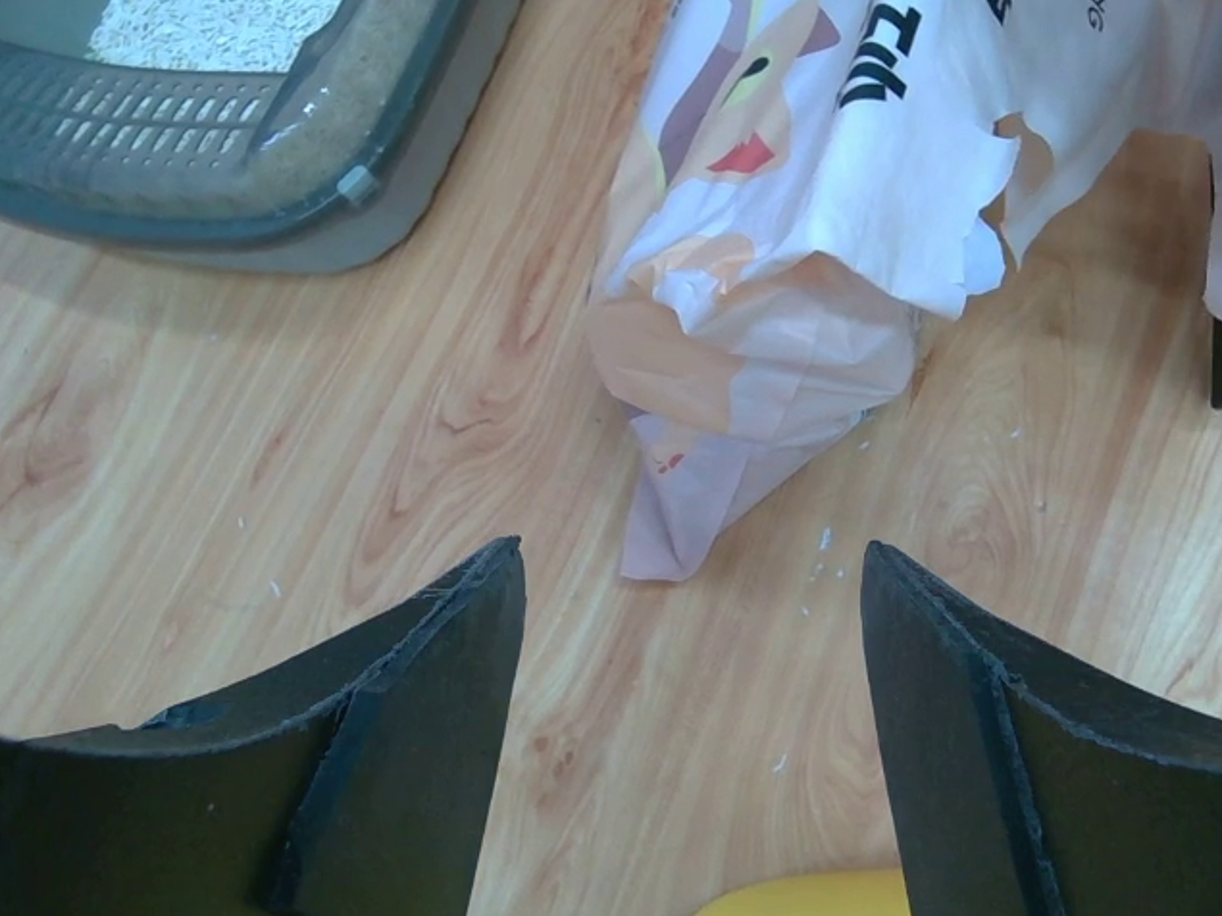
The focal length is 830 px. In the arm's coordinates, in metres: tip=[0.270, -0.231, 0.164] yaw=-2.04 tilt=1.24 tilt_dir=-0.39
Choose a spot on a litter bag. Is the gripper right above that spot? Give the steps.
Litter bag: pixel (849, 112)
Where the gripper would land: (785, 655)
Offset right in the image ≈ 0.033 m
Offset up in the image ≈ 0.082 m
Image right, in the arm's axes = (cos(yaw), sin(yaw)) = (cos(-2.04), sin(-2.04)) = (-0.452, -0.892)
Image up, in the arm's axes = (-sin(yaw), cos(yaw)) = (0.892, -0.452)
Move = offset right × image right + offset up × image up = 0.033 × (-0.452, -0.892) + 0.082 × (0.892, -0.452) = (0.058, -0.067) m
Target = tip + move = (0.270, -0.231) + (0.058, -0.067) = (0.328, -0.298) m
Length of the move = √(0.058² + (-0.067)²) = 0.089 m
Lined up (within 0.02 m)? 0.089 ≥ 0.02, so no
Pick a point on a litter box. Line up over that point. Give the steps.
Litter box: pixel (187, 127)
Where the gripper would land: (785, 655)
Offset right in the image ≈ -0.215 m
Offset up in the image ≈ 0.190 m
Image right, in the arm's axes = (cos(yaw), sin(yaw)) = (cos(-2.04), sin(-2.04)) = (-0.452, -0.892)
Image up, in the arm's axes = (-sin(yaw), cos(yaw)) = (0.892, -0.452)
Move = offset right × image right + offset up × image up = -0.215 × (-0.452, -0.892) + 0.190 × (0.892, -0.452) = (0.267, 0.106) m
Target = tip + move = (0.270, -0.231) + (0.267, 0.106) = (0.537, -0.125) m
Length of the move = √(0.267² + 0.106²) = 0.287 m
Lined up before the move (within 0.02 m)? 0.287 ≥ 0.02, so no
